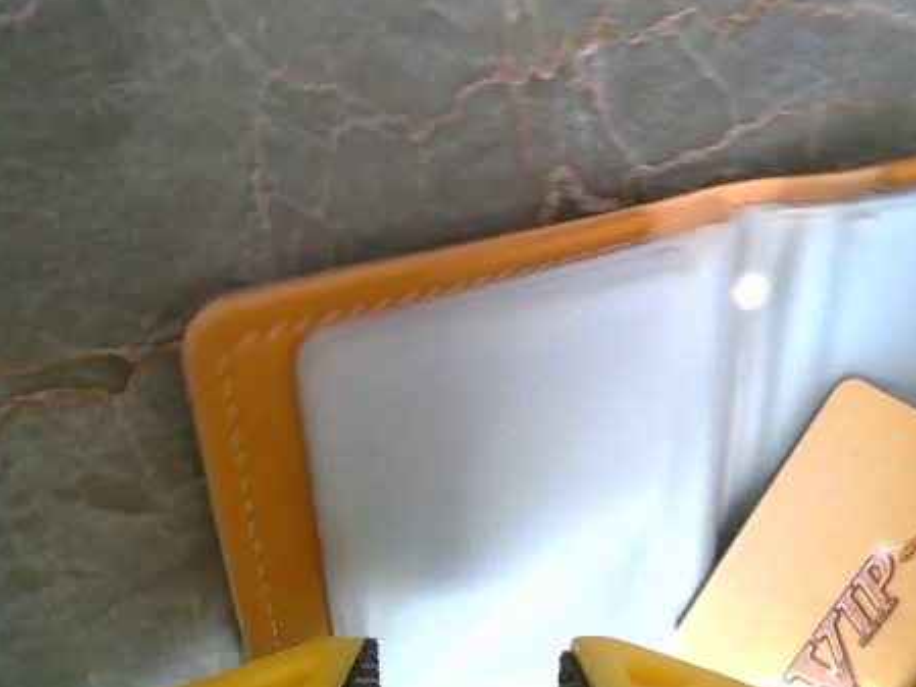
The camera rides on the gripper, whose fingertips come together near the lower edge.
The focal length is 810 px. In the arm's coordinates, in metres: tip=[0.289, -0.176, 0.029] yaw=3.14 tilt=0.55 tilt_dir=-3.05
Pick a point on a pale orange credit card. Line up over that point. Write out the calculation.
Pale orange credit card: pixel (900, 549)
Spot straight below the gripper: (414, 609)
Error right in the picture ≈ 0.080 m
Error up in the picture ≈ -0.010 m (as if seen from straight overhead; perspective puts the point's pixel above the landing spot)
Picture right, in the arm's axes = (cos(yaw), sin(yaw)) = (cos(3.14), sin(3.14)) = (-1.000, 0.002)
Picture up, in the arm's axes = (-sin(yaw), cos(yaw)) = (-0.002, -1.000)
Move = error right × picture right + error up × picture up = 0.080 × (-1.000, 0.002) + (-0.010) × (-0.002, -1.000) = (-0.080, 0.010) m
New position = tip + move = (0.289, -0.176) + (-0.080, 0.010) = (0.209, -0.166) m
Length of the move = √((-0.080)² + 0.010²) = 0.081 m
Lined up already (within 0.02 m)? 0.081 ≥ 0.02, so no
